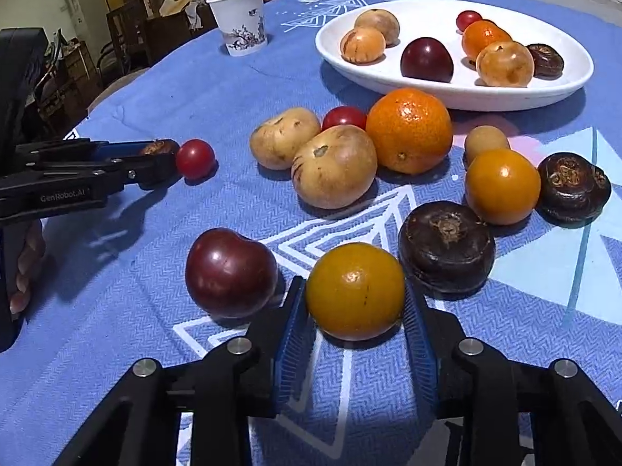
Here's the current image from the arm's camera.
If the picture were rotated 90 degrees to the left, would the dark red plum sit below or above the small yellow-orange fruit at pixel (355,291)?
below

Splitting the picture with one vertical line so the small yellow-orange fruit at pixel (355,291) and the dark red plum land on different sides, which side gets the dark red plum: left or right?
left

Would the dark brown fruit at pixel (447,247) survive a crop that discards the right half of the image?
no

